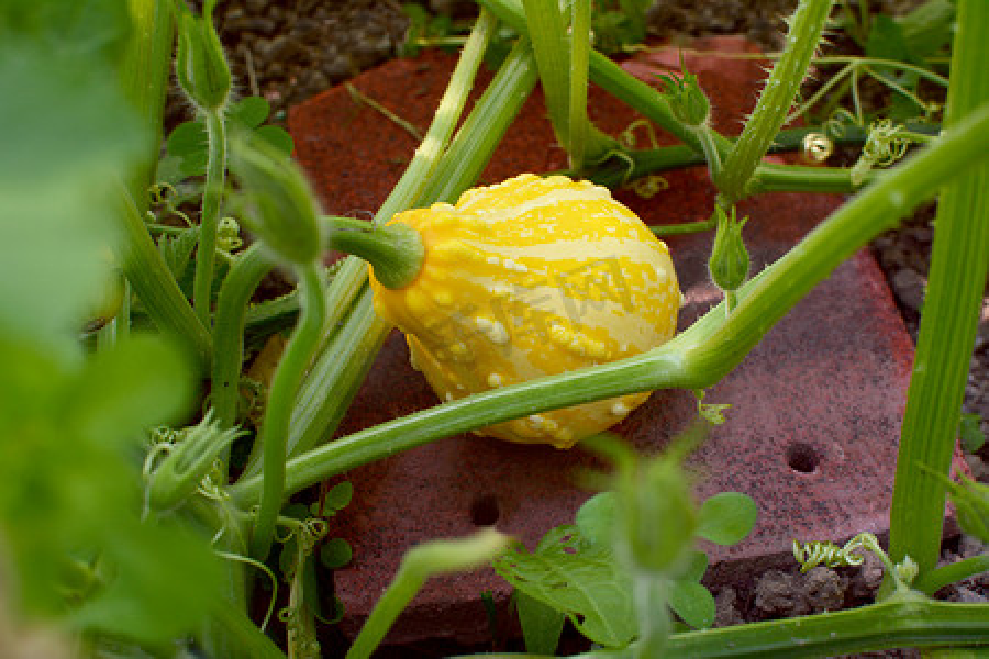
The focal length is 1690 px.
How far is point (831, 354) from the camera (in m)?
0.615
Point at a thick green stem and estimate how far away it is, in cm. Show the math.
Location: (284, 405)
Opposite edges: (256, 556), (315, 266)
Apparent span = √((315 − 256)² + (556 − 266)²) = 296 px
Real span ≈ 7.9 cm
Depth = focal length × real span ÷ apparent span = 1690 × 7.9 ÷ 296 = 45.1 cm
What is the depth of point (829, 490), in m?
0.578
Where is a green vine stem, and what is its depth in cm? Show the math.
Location: (352, 277)
Opposite edges: (256, 475), (524, 40)
Apparent span = √((524 − 256)² + (475 − 40)²) = 511 px
Real span ≈ 18.2 cm
Depth = focal length × real span ÷ apparent span = 1690 × 18.2 ÷ 511 = 60.2 cm
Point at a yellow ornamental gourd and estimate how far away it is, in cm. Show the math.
Location: (532, 295)
Opposite edges: (374, 297), (680, 295)
Apparent span = √((680 − 374)² + (297 − 295)²) = 306 px
Real span ≈ 10.0 cm
Depth = focal length × real span ÷ apparent span = 1690 × 10.0 ÷ 306 = 55.2 cm
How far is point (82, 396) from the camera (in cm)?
34.0
